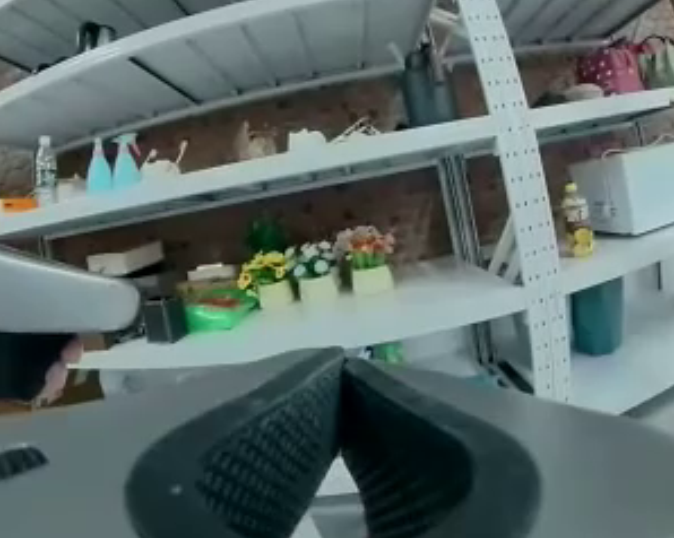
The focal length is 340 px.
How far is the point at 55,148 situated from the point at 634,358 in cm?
256.3

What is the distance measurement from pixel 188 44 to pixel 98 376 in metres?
1.386

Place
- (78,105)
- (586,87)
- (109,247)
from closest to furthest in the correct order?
(586,87), (78,105), (109,247)

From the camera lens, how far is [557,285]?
2.485ft

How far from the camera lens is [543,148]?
50.81 inches

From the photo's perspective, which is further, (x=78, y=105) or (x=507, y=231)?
(x=78, y=105)

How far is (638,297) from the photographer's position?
1.302 m

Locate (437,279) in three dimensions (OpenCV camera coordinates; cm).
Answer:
(30.9, 3.7, 104.5)

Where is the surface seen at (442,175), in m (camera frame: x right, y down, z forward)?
(0.416, -0.360, 1.270)

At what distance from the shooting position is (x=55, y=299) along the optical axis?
134mm

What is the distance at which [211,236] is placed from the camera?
144.1 centimetres

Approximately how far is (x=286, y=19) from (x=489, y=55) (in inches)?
21.59

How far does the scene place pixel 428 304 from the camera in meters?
0.850

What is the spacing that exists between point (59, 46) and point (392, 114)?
1576mm

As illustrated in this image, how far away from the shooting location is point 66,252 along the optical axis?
4.838 feet

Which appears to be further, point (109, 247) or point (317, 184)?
point (109, 247)

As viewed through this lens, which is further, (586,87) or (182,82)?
(182,82)

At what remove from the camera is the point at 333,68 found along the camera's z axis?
1.165 metres

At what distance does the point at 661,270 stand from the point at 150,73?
228.2 cm

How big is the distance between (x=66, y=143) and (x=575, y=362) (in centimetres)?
232.2

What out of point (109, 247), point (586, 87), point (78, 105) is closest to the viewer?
point (586, 87)

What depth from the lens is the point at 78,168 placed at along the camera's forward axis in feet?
4.619

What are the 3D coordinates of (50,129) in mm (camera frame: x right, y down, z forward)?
(-1211, -513, 1115)
